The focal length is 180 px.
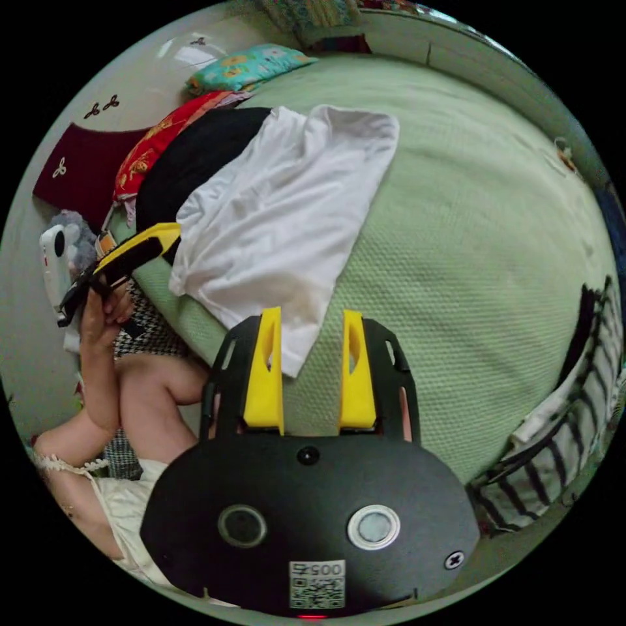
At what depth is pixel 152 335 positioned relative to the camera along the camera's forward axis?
24.82 inches

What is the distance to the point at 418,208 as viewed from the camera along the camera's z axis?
0.18 meters

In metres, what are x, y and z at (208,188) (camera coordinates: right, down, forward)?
(-0.182, -0.224, 0.242)

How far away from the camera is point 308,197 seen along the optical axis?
21.1 cm

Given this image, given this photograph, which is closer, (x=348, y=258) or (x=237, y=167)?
(x=348, y=258)

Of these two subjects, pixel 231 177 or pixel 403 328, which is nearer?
pixel 403 328

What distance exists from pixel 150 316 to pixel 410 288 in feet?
2.92

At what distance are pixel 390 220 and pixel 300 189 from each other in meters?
0.13

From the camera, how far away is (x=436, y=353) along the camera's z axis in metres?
0.16

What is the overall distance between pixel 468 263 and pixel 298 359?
0.23m

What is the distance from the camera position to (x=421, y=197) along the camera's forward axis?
18.1 cm

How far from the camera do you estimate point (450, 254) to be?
16.8cm

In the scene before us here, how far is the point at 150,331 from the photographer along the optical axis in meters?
0.61

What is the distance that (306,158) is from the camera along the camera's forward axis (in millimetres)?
211

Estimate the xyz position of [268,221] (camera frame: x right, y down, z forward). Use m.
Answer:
(-0.058, -0.127, 0.220)

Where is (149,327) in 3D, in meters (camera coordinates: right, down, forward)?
(-0.710, 0.046, 0.605)

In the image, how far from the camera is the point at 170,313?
30.7cm

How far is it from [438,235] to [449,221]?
0.03 meters

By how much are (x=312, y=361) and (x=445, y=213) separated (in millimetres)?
248

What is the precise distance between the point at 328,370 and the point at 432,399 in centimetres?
12.0

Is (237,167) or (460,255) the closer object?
(460,255)
